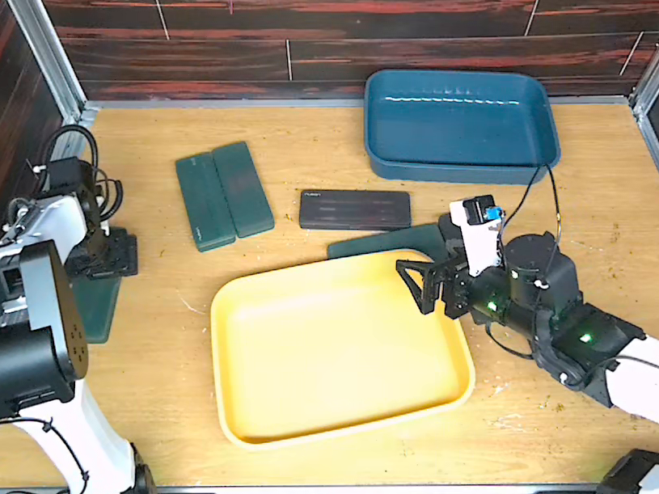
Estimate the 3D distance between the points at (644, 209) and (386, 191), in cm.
46.6
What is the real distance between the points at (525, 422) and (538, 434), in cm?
2.3
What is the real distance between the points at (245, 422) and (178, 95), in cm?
69.0
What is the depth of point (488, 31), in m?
1.110
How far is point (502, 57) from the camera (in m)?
1.195
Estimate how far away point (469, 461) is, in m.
0.807
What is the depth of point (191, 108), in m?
1.223
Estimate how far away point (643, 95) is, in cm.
122.7
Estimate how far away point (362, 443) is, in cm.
78.8
